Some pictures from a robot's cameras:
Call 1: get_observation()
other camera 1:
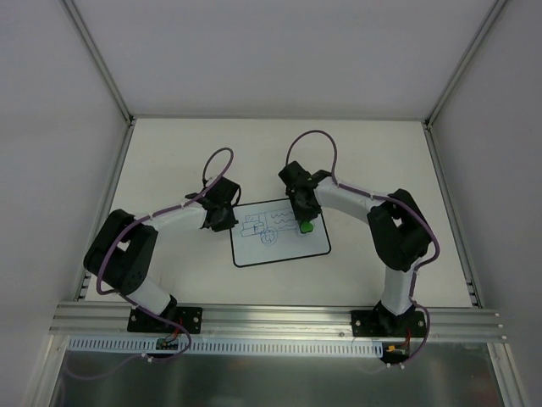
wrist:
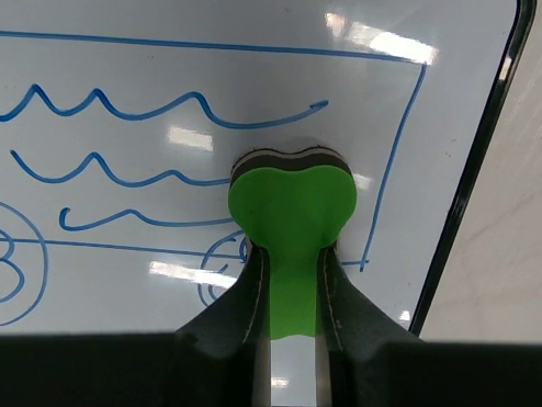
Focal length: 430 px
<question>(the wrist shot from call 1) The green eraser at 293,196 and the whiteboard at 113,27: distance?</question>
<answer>about 7 centimetres</answer>
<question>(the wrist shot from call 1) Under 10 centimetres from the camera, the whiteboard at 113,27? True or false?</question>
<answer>false</answer>
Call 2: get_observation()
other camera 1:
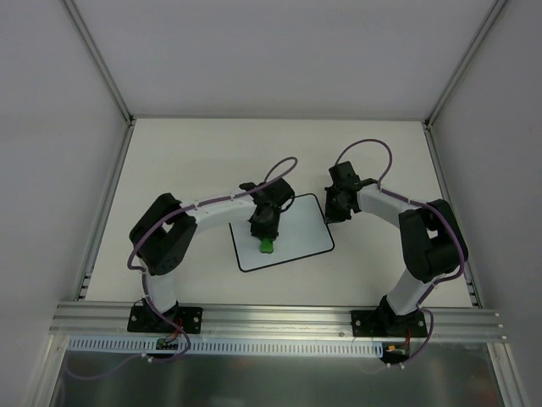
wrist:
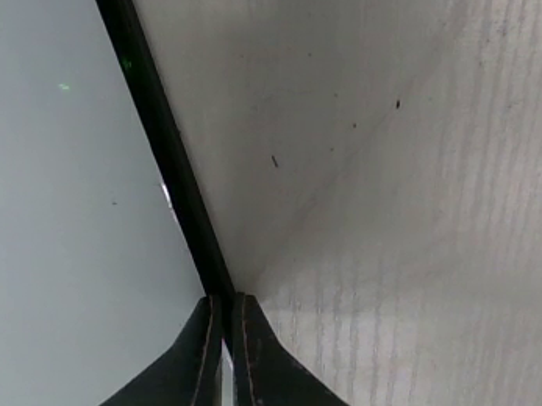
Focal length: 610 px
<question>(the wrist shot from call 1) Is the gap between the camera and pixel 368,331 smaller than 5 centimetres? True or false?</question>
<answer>false</answer>
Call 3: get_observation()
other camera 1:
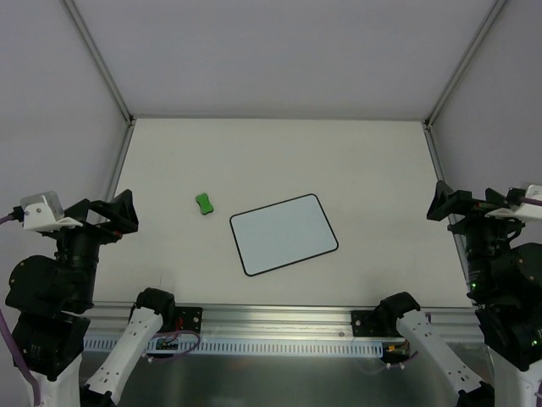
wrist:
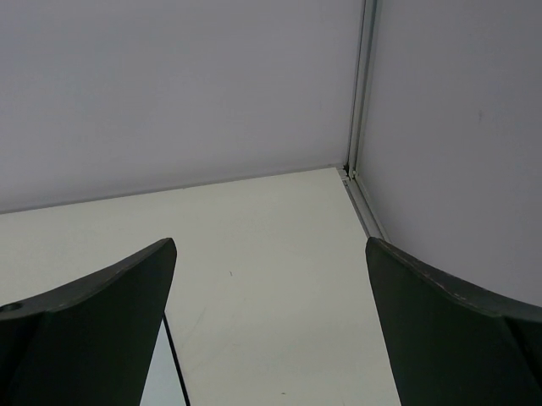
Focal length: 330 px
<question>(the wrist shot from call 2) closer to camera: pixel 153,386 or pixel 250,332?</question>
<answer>pixel 153,386</answer>
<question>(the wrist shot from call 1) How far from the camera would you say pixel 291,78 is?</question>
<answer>about 13 centimetres</answer>
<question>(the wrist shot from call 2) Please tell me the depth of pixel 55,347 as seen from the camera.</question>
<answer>about 17 centimetres</answer>
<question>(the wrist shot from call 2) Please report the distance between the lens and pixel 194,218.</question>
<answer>about 14 centimetres</answer>
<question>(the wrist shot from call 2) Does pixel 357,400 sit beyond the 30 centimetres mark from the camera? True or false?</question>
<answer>false</answer>
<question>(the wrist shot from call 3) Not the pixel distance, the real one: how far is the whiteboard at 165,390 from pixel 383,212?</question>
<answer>about 54 centimetres</answer>
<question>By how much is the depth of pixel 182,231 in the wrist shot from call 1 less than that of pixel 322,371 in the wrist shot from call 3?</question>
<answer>35 centimetres</answer>
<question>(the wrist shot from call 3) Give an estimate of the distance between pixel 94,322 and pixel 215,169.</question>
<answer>about 78 centimetres</answer>
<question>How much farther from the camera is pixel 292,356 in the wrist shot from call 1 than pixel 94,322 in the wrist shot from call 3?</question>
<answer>11 centimetres</answer>
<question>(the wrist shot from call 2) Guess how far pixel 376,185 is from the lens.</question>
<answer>about 13 centimetres</answer>
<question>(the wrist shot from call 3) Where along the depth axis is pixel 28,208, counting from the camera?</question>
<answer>about 86 centimetres</answer>
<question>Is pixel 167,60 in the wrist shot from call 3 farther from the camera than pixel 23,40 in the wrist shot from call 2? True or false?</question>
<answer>true</answer>
